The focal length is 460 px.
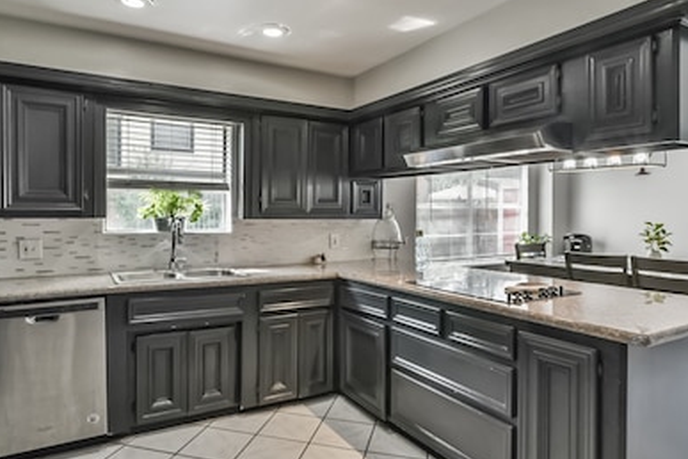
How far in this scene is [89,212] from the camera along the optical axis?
2832 millimetres

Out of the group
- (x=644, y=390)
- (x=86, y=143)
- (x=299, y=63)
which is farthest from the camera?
(x=299, y=63)

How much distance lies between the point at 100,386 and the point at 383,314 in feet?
5.60

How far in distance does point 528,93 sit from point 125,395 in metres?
2.86

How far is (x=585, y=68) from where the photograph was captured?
2223mm

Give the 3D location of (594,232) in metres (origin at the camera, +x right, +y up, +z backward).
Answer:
(3.09, -0.01, -5.88)

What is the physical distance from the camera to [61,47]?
273cm

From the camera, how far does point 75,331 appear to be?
2505 millimetres

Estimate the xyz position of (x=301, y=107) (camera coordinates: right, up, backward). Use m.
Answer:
(-0.35, 0.97, -3.55)

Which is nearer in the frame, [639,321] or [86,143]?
[639,321]

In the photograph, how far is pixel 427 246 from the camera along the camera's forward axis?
4.68 meters

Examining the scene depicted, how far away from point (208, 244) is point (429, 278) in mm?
1678

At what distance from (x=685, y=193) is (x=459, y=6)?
392 cm

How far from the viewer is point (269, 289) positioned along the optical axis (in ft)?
10.1

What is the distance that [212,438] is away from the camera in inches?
108

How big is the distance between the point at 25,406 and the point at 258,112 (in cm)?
233

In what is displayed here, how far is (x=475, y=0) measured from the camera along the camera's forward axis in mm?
2511

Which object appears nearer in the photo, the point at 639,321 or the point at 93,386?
the point at 639,321

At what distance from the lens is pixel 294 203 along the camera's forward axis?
3.58 meters

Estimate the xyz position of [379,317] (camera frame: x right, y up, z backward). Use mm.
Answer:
(215, -548, -2950)

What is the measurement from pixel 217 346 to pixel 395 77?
2.30 metres

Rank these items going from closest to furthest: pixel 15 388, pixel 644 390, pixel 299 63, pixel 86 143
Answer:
1. pixel 644 390
2. pixel 15 388
3. pixel 86 143
4. pixel 299 63

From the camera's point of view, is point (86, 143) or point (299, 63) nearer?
point (86, 143)
